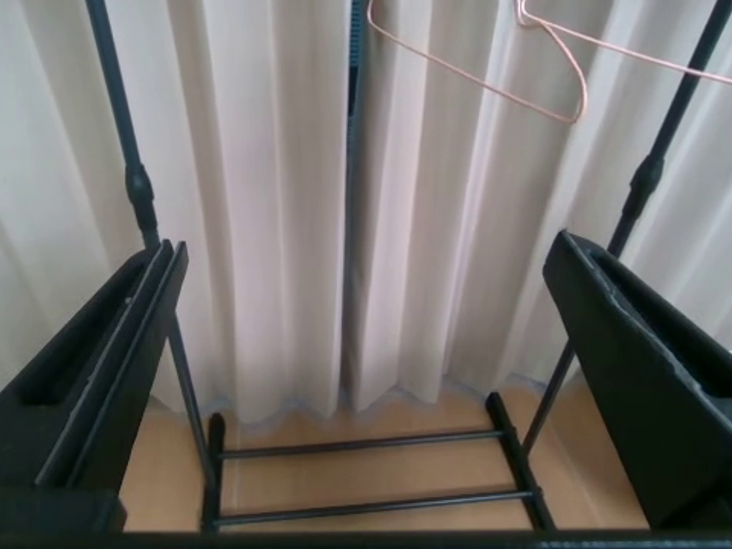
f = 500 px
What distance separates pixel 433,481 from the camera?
1235 millimeters
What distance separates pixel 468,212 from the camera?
1001 millimeters
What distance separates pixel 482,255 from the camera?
1151 millimeters
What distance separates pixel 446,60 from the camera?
834 millimeters
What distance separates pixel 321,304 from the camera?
1084 millimeters
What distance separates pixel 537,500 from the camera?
1180 millimeters
